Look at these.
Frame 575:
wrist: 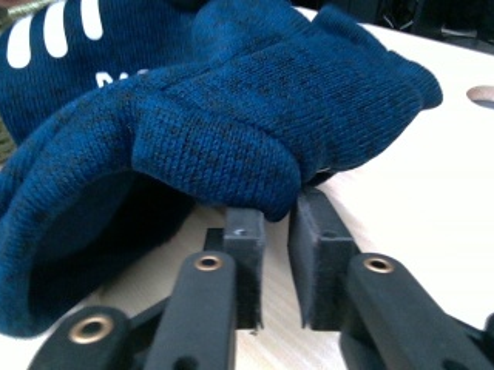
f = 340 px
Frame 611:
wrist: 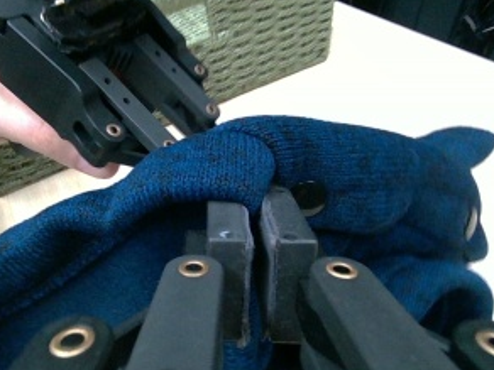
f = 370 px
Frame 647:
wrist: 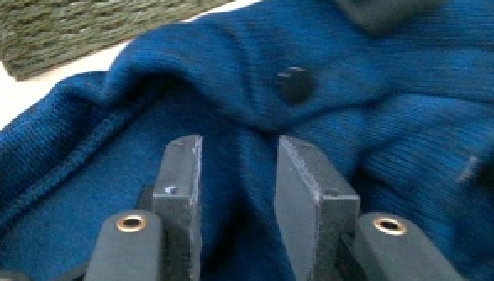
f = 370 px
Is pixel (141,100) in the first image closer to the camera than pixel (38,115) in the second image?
yes

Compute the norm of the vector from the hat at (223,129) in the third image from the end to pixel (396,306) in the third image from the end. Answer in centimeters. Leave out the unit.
5.5

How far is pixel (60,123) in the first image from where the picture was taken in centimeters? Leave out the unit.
9.4

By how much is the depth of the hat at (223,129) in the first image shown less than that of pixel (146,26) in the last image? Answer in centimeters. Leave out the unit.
21.1

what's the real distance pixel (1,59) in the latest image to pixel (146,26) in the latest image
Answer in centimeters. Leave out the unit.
11.5

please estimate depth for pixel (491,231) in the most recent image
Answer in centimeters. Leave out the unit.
13.9

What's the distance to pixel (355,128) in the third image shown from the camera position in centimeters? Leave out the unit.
13.7

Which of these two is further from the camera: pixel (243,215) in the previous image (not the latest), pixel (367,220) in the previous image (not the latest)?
pixel (367,220) in the previous image (not the latest)

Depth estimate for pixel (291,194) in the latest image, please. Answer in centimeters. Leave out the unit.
9.1

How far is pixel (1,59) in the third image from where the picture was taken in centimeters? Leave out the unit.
25.0

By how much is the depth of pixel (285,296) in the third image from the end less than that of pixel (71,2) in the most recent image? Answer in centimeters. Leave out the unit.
4.1

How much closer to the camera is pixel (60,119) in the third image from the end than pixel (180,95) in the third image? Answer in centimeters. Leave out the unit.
5.6

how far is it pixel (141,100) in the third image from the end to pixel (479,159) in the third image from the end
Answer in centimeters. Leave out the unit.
28.7

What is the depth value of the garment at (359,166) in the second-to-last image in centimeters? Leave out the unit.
11.3

